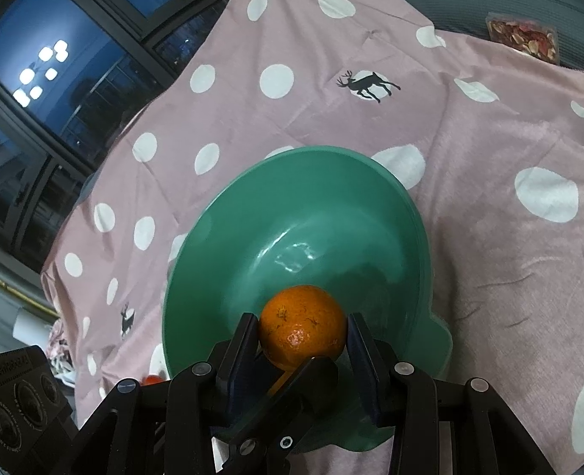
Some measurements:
Distance between the green bowl @ (303, 224) and the orange @ (302, 323) please
(1) 15.1 centimetres (2) 29.2 centimetres
1
From where the camera sits, does the surface at (169, 330) lie nearer than the surface at (490, 95)?
(1) Yes (2) No
1
Tell me how far it is between the cloth @ (493, 140) and the surface at (306, 220).
(1) 31.9 centimetres (2) 22.0 centimetres
2
Need depth of the green bowl @ (303, 224) from the camera.
(1) 24.4 centimetres (2) 40.2 centimetres
1
Which is further off, the cloth @ (493, 140) or the orange @ (302, 323)?
(1) the cloth (2) the orange
1
Quick one: the surface at (92, 175) nearer the lens than the surface at (493, 328)?
(1) Yes (2) No
2
checking depth order, the surface at (389, 190) or the surface at (287, 447) nearer the camera?
(1) the surface at (287, 447) (2) the surface at (389, 190)
1
Is the surface at (306, 220) less than 10 centimetres from the camera?
(1) No (2) Yes
1
